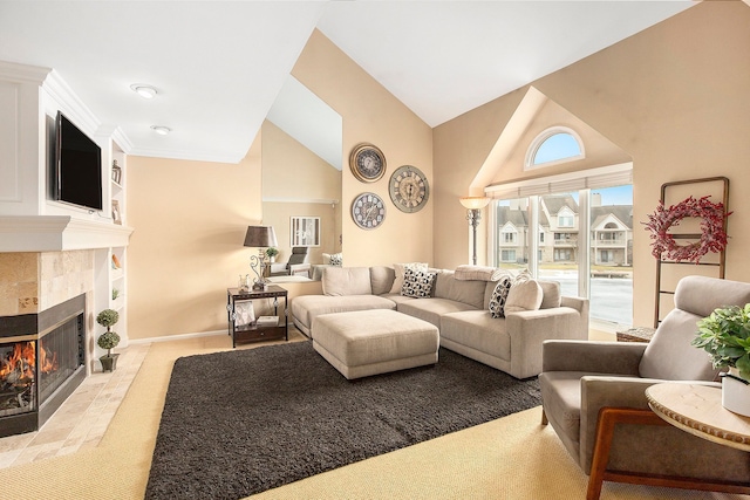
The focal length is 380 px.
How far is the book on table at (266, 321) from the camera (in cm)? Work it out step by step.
Edge pixels: (256, 321), (279, 321)
Real size ≈ 27.0 cm
Apparent size = 279 - 256 = 23 px
Depth = focal length × real size / apparent size = 380 × 27.0 / 23 = 446.1 cm
